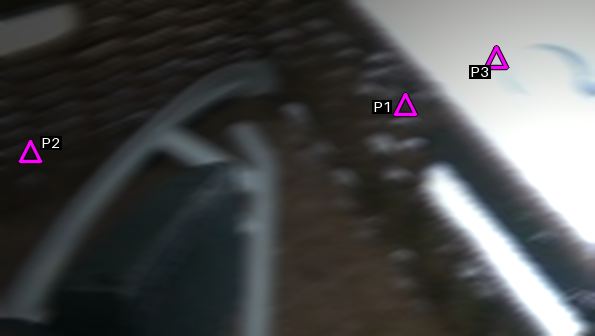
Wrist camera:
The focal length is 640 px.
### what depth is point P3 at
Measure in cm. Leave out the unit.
39.9

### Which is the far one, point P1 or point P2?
point P2

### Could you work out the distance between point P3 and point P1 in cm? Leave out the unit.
19.3

